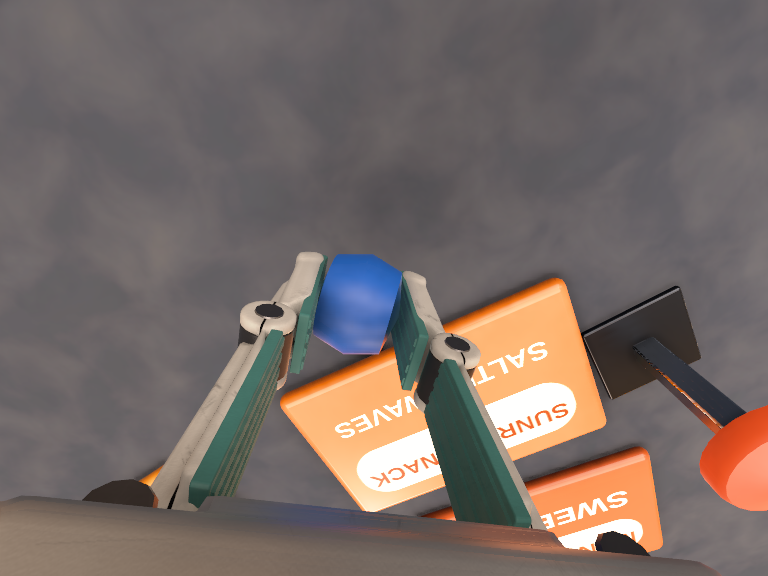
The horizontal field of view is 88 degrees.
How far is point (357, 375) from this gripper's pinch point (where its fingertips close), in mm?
109

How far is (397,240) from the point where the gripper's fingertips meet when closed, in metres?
0.081

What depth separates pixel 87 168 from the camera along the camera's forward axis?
21.4 cm

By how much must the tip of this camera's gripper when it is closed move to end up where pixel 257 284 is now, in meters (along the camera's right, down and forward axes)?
(-0.068, -0.009, 0.077)

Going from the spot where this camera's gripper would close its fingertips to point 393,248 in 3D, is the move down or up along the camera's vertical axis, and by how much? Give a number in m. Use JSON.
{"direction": "up", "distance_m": 0.031}

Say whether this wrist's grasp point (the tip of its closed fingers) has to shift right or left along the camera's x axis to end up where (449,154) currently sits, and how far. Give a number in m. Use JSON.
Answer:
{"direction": "right", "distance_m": 0.048}

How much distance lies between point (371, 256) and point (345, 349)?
0.039 m

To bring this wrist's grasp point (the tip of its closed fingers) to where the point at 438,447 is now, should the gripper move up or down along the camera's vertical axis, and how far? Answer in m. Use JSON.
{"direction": "down", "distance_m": 0.040}

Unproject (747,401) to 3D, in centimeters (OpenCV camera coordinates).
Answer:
(29.1, 9.1, 31.8)

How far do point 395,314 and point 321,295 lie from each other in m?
0.031

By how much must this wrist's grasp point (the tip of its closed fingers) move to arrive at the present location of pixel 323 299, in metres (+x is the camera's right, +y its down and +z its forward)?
(-0.012, -0.002, -0.021)

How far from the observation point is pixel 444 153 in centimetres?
22.2

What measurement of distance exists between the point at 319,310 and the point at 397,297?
3.1 cm

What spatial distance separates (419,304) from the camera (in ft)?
0.507

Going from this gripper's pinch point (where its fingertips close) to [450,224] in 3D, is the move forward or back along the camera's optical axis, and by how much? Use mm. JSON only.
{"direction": "forward", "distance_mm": 68}

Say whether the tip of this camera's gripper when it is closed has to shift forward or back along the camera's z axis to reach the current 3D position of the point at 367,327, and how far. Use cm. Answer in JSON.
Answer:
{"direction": "back", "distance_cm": 2.2}

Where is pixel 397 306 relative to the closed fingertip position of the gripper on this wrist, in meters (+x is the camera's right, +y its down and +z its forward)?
(0.017, 0.001, -0.012)

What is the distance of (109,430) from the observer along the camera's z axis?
0.293m

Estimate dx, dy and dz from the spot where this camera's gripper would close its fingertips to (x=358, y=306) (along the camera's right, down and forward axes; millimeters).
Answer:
(2, 0, -24)

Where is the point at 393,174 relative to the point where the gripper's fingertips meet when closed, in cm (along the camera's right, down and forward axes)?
(1.6, -7.1, 5.3)
